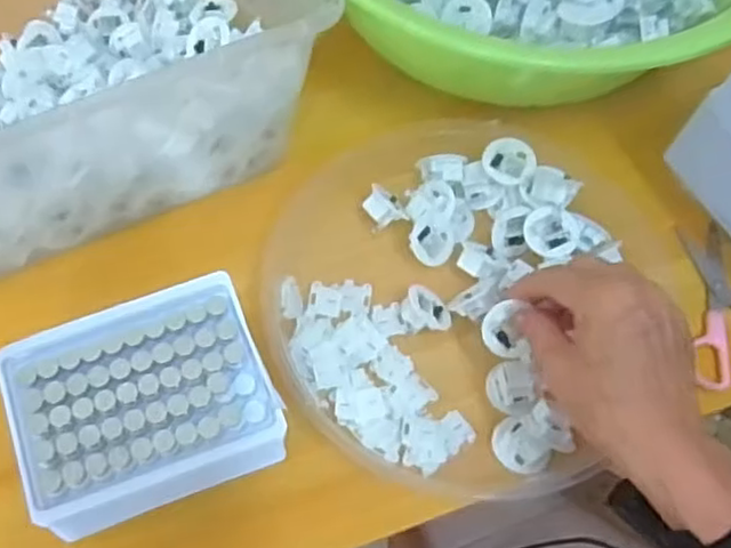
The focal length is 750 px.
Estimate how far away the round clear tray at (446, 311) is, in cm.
46.1
